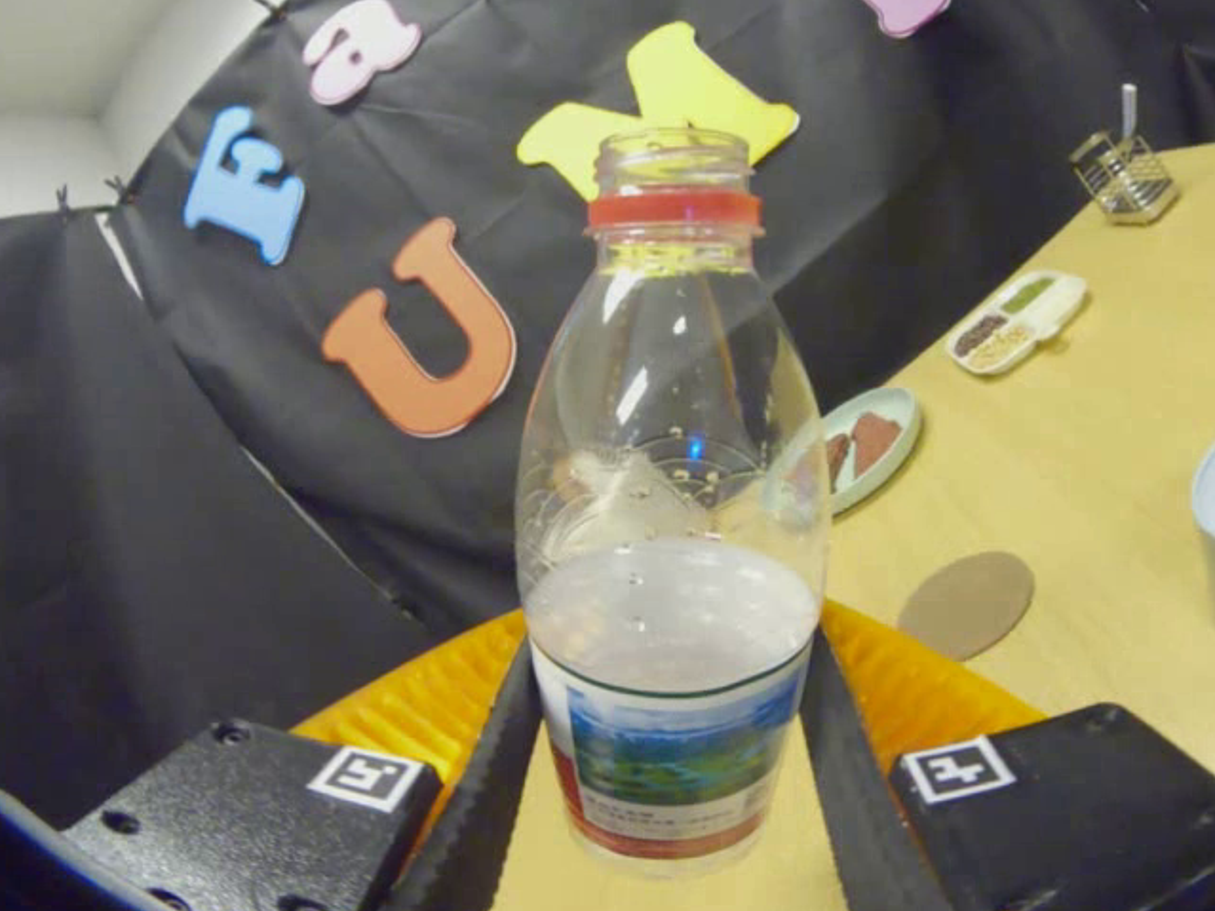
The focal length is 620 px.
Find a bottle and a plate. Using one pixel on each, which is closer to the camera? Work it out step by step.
Bottle: pixel (674, 472), depth ≈ 9.5 cm
Plate: pixel (885, 406), depth ≈ 65.3 cm
Depths: 9.5 < 65.3
Closer: bottle
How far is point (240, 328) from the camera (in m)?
0.955
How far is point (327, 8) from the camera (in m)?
0.901
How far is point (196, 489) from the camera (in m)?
0.795
